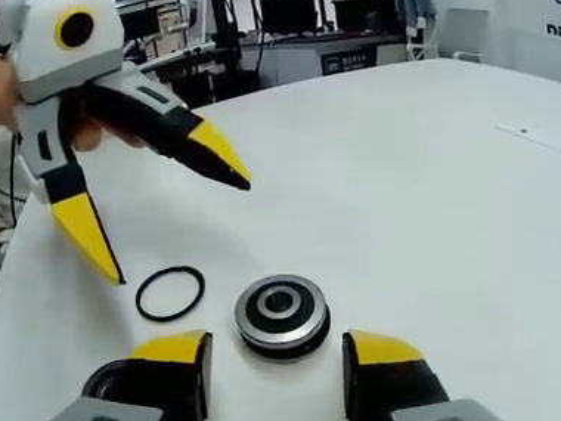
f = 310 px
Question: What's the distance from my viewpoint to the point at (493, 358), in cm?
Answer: Somewhere near 10.8 cm.

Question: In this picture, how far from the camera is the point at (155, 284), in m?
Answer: It's about 0.184 m away.

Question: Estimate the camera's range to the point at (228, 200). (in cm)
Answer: It's roughly 26.2 cm from the lens.

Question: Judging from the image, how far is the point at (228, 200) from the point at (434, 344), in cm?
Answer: My estimate is 19.4 cm.

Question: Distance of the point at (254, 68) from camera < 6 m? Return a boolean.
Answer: true

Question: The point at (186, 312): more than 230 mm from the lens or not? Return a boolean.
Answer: false

